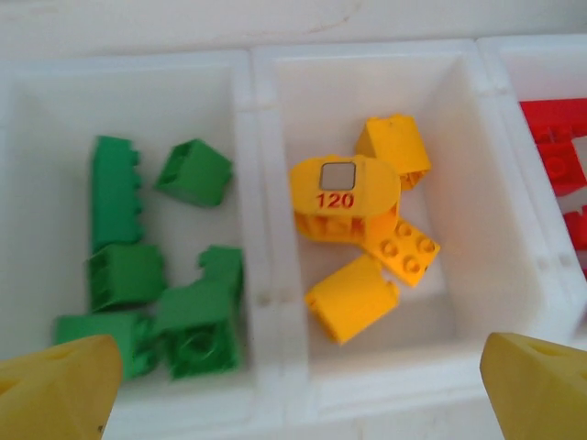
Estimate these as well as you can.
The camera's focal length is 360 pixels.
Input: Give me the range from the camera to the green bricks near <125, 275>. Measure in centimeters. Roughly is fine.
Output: 19 centimeters
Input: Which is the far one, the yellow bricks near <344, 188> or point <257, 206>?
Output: the yellow bricks near <344, 188>
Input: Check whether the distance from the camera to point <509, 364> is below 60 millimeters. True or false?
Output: false
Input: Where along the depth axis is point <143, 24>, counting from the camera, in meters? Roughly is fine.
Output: 0.28 meters
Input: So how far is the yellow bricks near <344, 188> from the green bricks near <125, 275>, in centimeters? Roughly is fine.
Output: 12 centimeters
